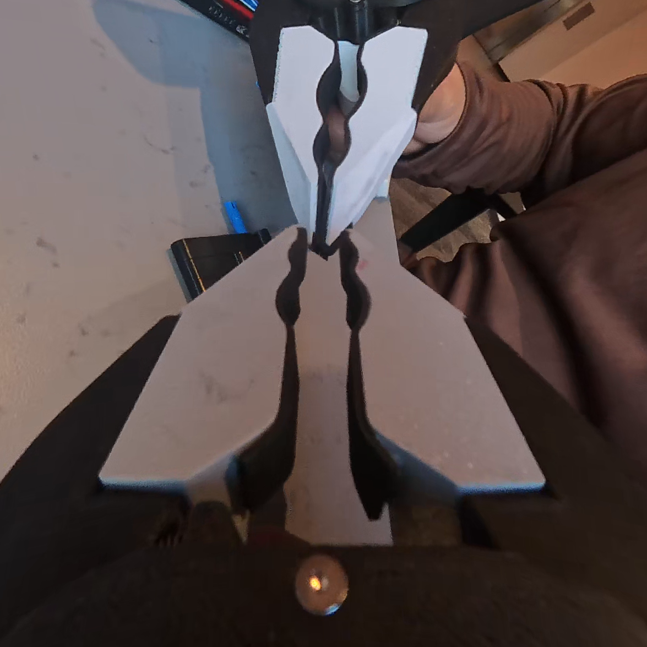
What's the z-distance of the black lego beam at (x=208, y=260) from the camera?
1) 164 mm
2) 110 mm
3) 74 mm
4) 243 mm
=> 1) 164 mm
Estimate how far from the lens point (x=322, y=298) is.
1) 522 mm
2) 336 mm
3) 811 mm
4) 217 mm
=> 4) 217 mm
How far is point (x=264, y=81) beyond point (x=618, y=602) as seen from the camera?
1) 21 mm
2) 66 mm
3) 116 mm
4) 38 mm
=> 3) 116 mm
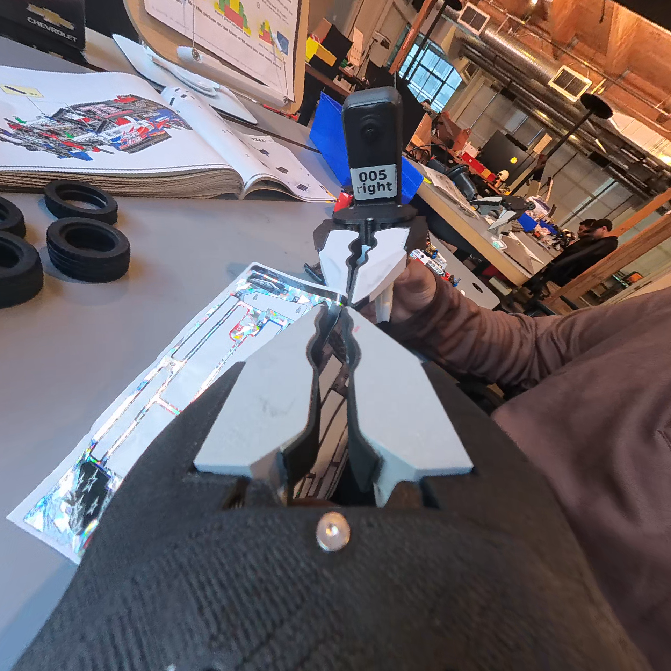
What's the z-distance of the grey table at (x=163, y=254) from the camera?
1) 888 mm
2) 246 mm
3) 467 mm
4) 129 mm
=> 2) 246 mm
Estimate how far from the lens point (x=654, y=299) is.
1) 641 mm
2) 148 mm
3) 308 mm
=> 3) 308 mm
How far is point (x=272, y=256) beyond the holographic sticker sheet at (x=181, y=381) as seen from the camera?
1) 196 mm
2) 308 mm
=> 1) 196 mm
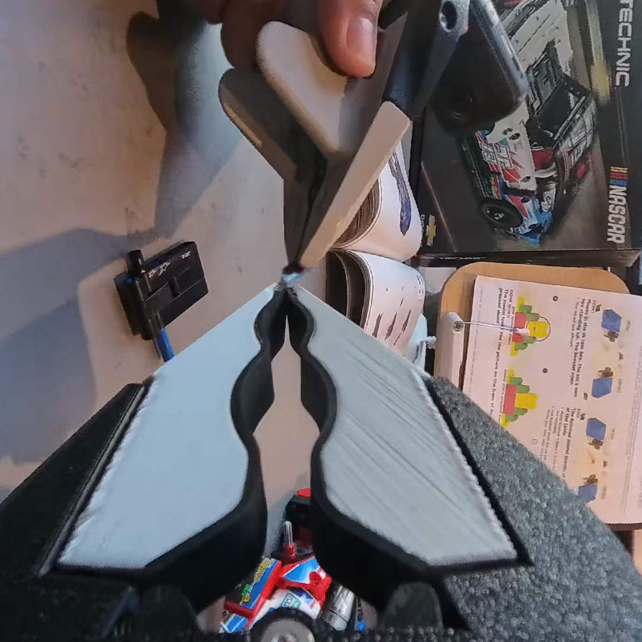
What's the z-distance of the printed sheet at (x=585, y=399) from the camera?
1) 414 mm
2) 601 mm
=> 2) 601 mm
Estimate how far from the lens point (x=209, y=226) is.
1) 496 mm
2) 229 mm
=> 2) 229 mm
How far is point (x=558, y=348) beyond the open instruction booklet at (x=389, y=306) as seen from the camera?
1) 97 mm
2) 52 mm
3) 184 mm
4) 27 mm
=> 3) 184 mm
